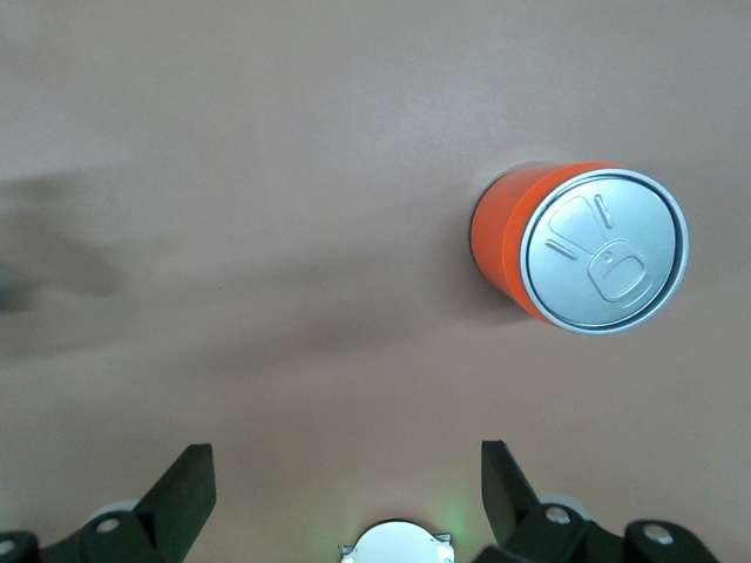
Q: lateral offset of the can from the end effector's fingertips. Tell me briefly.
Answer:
Roughly 20.8 centimetres to the right for the can.
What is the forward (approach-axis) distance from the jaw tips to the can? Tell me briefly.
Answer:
Around 27.6 centimetres to go.
